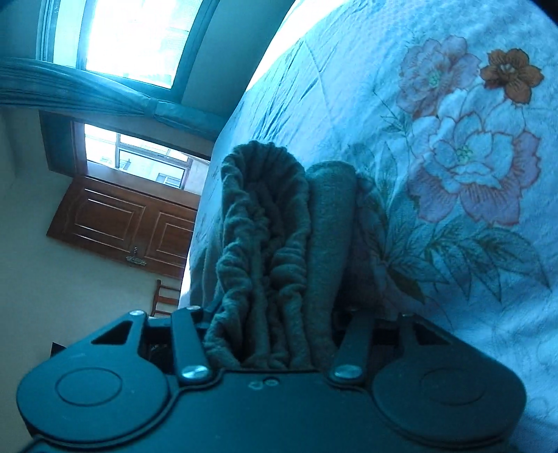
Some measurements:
[request] What's the difference between how far the surface at x=168, y=218 is and how far the surface at x=318, y=72 is from the camera? Round it.
[reply] approximately 88 inches
[request] The surface at x=454, y=86 — depth? Round it.
[reply] approximately 3 inches
[request] Which one is farther, camera-wise: the surface at x=357, y=63 or the surface at x=136, y=429?
[reply] the surface at x=357, y=63
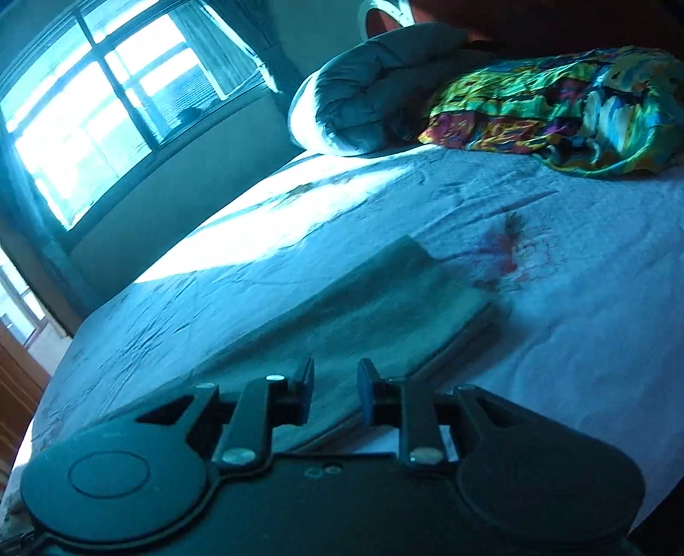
[request] What's the difference between how far the surface at x=157, y=45 is and how far the surface at x=484, y=248 is from the camera? Round it.
[reply] approximately 56 inches
[request] The surface at x=478, y=120 — depth? Round it.
[reply] approximately 17 inches
[request] Which one is farther, camera-wise: the surface at x=177, y=79 or the surface at x=440, y=127?
[reply] the surface at x=177, y=79
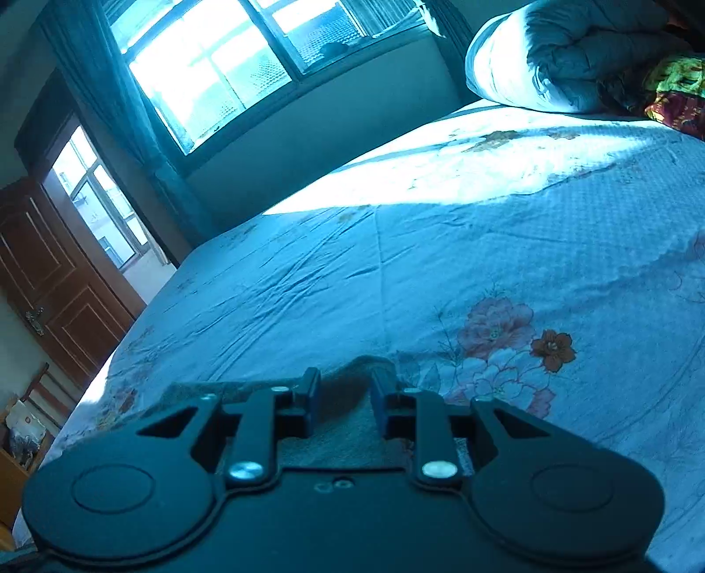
[request] What's the difference between how far the surface at x=435, y=104 is and how far the surface at x=434, y=382 is from the camera? Round it.
[reply] approximately 48 inches
[request] The surface at x=269, y=63 — depth? Round it.
[reply] approximately 59 inches
[request] Which one is farther, camera-wise: the surface at x=261, y=36 or the surface at x=424, y=206?
[reply] the surface at x=261, y=36
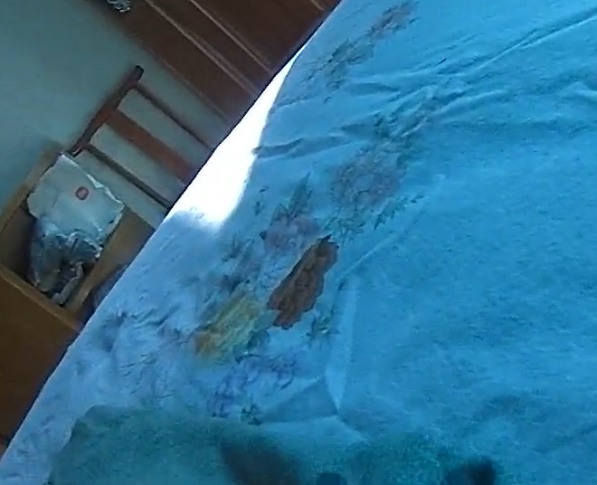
[request] What's the difference between how far the surface at x=137, y=342 is and how far the surface at x=587, y=134 is from the camera? Round it.
[reply] approximately 13 inches
[request] The surface at x=578, y=450 — depth? Round it.
[reply] approximately 7 inches
[request] Which one is farther, camera-wise: the surface at x=386, y=367 or the surface at x=117, y=105?
[reply] the surface at x=117, y=105
